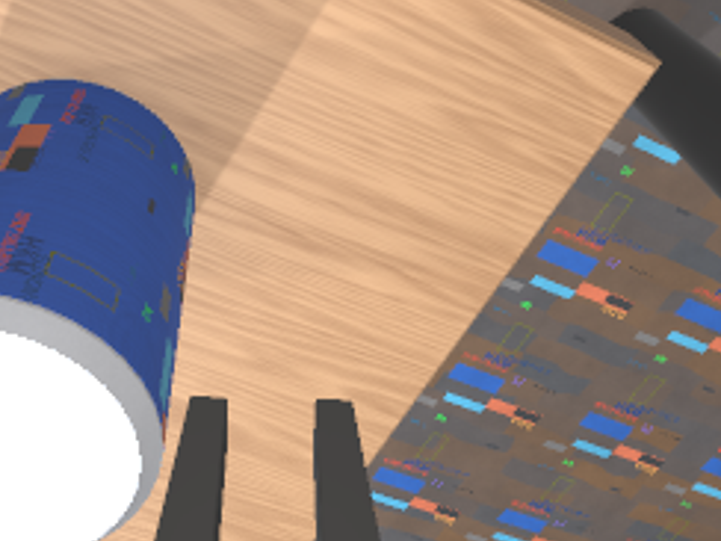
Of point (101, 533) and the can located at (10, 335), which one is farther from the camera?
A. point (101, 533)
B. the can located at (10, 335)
A
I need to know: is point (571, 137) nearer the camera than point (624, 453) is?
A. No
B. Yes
B
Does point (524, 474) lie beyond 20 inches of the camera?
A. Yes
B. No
A
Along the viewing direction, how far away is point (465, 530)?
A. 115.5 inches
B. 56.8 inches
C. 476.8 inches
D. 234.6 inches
B
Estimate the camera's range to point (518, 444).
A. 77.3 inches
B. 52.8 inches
B
